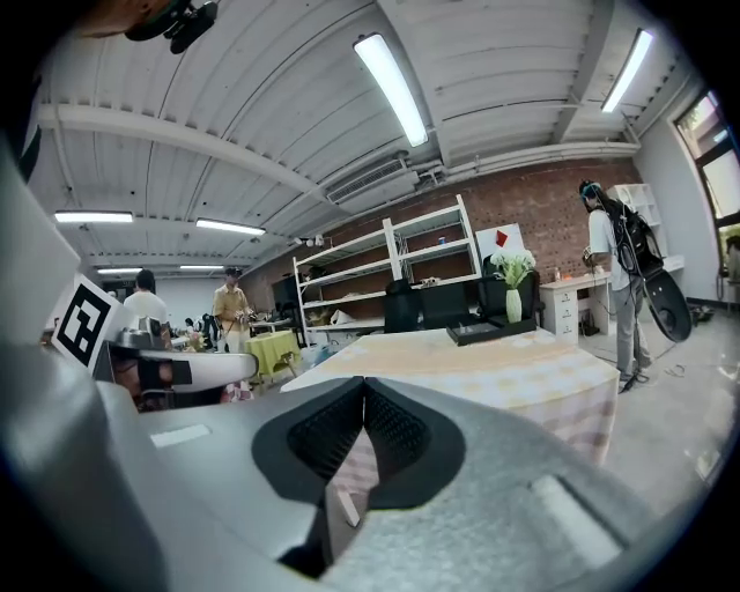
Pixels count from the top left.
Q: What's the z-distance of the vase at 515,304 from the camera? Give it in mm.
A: 504mm
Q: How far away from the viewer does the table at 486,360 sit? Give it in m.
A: 0.388m
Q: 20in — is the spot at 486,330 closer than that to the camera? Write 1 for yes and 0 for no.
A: 0
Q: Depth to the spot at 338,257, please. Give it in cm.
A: 323.7cm
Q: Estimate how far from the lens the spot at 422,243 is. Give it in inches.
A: 103.4in
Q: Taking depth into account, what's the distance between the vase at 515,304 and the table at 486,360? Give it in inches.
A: 10.8in
